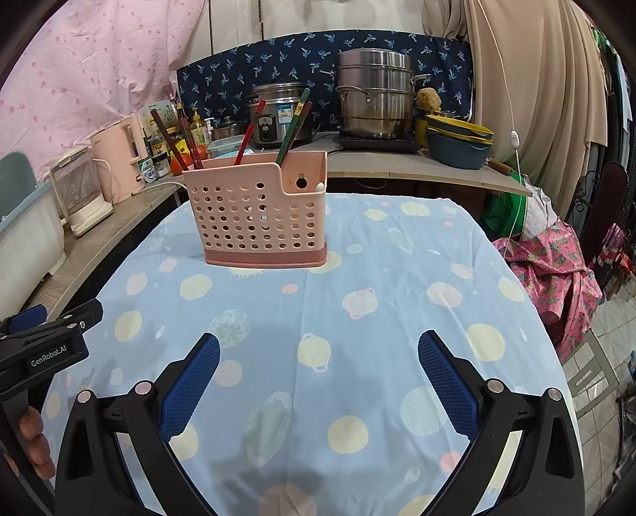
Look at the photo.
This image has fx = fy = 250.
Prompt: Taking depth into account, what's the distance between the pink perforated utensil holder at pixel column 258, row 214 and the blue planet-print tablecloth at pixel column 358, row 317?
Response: 17.1 cm

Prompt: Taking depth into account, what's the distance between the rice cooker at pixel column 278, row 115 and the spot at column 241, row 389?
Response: 86.1 cm

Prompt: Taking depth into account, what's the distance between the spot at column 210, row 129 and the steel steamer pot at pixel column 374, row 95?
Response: 79.0 cm

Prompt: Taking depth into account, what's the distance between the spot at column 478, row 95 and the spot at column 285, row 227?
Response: 109.0 cm

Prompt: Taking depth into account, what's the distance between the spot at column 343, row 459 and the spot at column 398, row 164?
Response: 68.7 cm

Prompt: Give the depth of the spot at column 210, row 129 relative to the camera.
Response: 96.8 cm

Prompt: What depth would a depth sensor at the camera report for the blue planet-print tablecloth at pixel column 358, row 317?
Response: 26.5 cm

